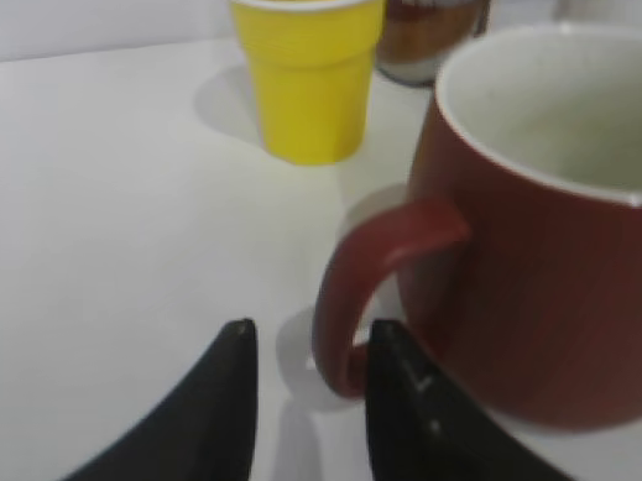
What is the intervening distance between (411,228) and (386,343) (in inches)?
1.61

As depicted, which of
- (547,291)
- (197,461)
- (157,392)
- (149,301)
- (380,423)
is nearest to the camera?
(197,461)

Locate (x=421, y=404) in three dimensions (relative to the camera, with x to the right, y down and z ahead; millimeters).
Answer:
(14, 23, 88)

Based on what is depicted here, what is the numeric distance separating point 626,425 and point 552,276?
0.227 feet

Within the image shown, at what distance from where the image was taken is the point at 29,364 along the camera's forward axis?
196 millimetres

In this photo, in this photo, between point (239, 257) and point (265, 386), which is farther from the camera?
point (239, 257)

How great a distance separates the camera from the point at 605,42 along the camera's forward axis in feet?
0.564

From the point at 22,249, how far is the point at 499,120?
181 mm

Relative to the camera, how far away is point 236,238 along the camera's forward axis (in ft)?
0.776

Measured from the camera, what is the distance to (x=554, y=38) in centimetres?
17.4

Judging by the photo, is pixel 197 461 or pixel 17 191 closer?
pixel 197 461

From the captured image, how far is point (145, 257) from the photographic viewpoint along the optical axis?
0.230 meters

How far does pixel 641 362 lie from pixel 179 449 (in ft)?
0.385

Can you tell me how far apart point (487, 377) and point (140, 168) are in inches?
6.93

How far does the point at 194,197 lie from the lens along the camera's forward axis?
25.5cm

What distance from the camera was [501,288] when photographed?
0.478 feet

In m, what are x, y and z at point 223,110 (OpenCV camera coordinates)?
(-0.050, -0.066, 0.304)

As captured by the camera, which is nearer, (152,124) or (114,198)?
(114,198)

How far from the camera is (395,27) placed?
0.298m

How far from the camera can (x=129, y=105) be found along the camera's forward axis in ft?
1.016

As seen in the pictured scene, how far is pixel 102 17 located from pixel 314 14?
0.194 metres

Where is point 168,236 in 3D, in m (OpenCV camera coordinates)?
(-0.060, -0.001, 0.238)

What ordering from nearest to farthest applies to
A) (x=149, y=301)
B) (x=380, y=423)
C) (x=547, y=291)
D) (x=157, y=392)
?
(x=380, y=423) → (x=547, y=291) → (x=157, y=392) → (x=149, y=301)
